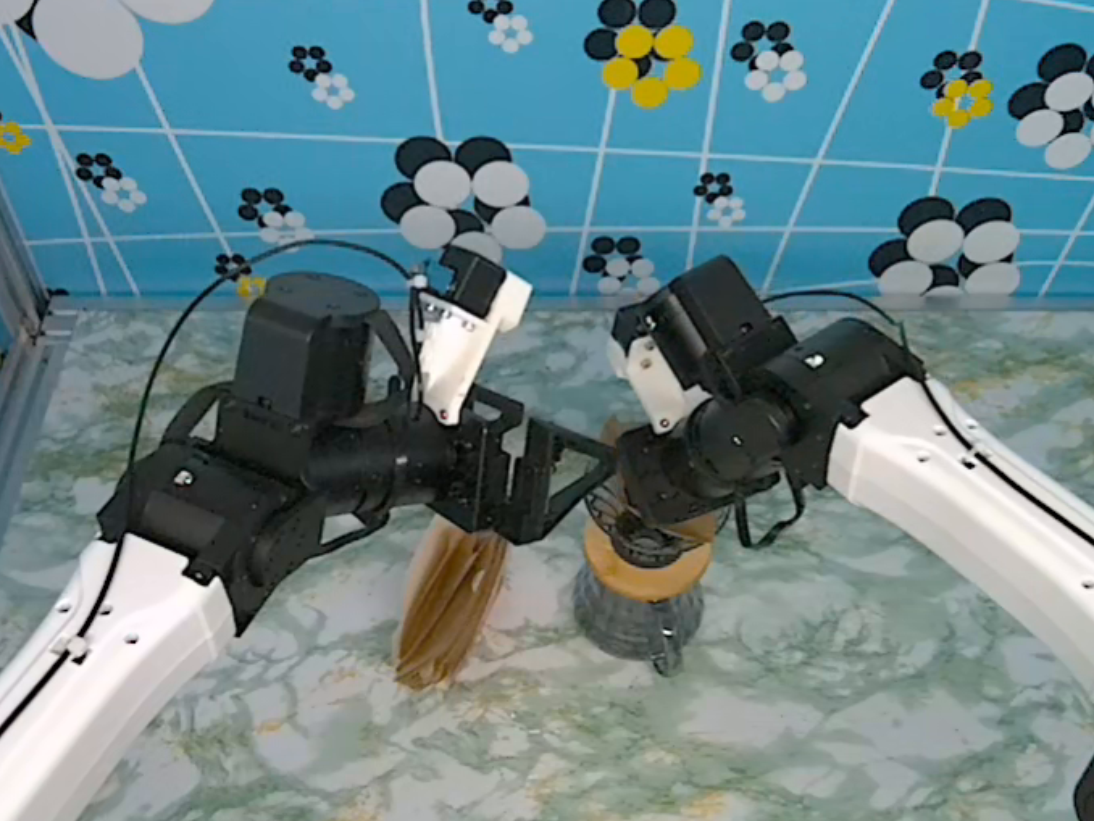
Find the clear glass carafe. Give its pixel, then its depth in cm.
(659, 631), 90.1 cm
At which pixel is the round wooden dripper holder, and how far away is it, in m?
(647, 584), 0.901 m
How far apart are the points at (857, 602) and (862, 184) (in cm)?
41.7
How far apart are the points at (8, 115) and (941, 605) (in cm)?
93.5
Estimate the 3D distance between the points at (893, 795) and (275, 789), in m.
0.472
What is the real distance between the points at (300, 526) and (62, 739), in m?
0.143
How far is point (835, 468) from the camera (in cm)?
60.8
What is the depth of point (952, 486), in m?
0.559
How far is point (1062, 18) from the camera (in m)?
1.018
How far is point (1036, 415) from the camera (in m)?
1.139
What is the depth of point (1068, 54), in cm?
104.4
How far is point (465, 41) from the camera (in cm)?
104.3
